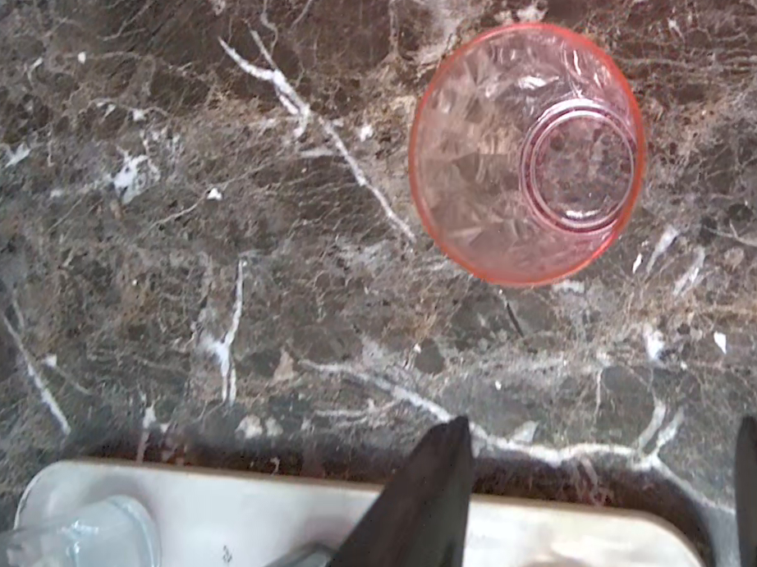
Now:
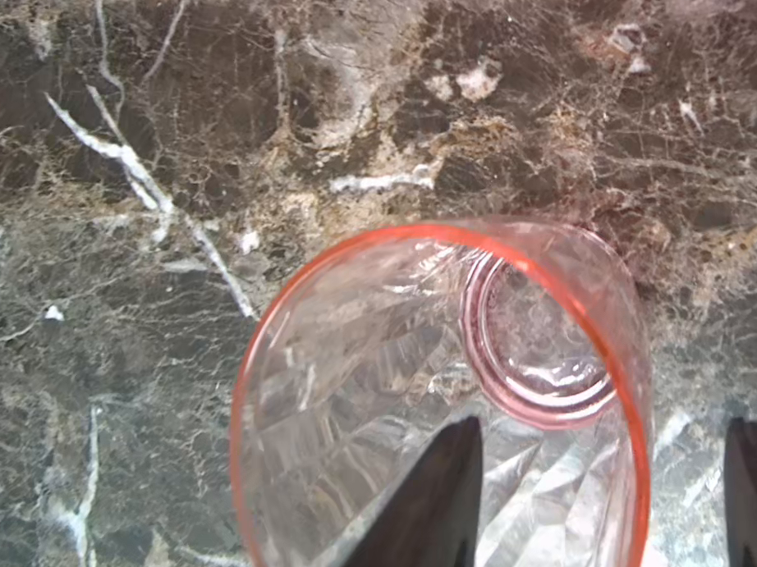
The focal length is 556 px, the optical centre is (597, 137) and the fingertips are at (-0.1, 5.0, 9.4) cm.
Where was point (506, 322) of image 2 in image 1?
[549, 174]
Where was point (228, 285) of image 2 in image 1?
[348, 164]
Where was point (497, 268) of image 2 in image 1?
[543, 136]
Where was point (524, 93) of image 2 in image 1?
[563, 19]
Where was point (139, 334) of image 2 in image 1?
[279, 204]
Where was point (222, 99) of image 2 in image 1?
[350, 35]
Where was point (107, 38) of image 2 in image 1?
out of view
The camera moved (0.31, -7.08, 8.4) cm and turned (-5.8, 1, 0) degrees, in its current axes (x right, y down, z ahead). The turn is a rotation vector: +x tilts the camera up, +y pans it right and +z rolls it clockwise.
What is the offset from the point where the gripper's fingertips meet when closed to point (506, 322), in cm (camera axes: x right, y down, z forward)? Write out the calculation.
Match in image 1: (549, 174)
Lens distortion: small
With the camera's turn undone = (549, 174) rotated by (5.8, -1, 0) degrees = (539, 118)
Parallax in y = 118 − 322 = -204 px
Pixels from centre = 118 − 137 = -19 px
Depth = (focal length × move down − pixels from centre × move ahead) ÷ parallax = (556 × (-7.08) − (-19) × 8.4) ÷ (-204) = (-3936.48 − (-159.6)) ÷ (-204) = -3776.88 ÷ (-204) = 18.5 cm
Right of the camera ≈ -3.1 cm
Down from the camera ≈ 5.8 cm
Offset = (right, down, depth) − fingertips = (-3.1, 5.8, 18.5) − (-0.1, 5.0, 9.4) = (-3.0, 0.8, 9.1) cm
Between the fingers? no
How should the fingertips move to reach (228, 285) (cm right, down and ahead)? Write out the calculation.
Match in image 1: (348, 164)
Lens distortion: small
With the camera's turn undone = (348, 164) rotated by (5.8, -1, 0) degrees = (336, 108)
Parallax in y = 108 − 285 = -177 px
Pixels from centre = 108 − 137 = -29 px
Depth = (focal length × move down − pixels from centre × move ahead) ÷ parallax = (556 × (-7.08) − (-29) × 8.4) ÷ (-177) = (-3936.48 − (-243.6)) ÷ (-177) = -3692.88 ÷ (-177) = 20.9 cm
Right of the camera ≈ -13.9 cm
Down from the camera ≈ 5.2 cm
Offset = (right, down, depth) − fingertips = (-13.9, 5.2, 20.9) − (-0.1, 5.0, 9.4) = (-13.8, 0.2, 11.5) cm
Between the fingers? no
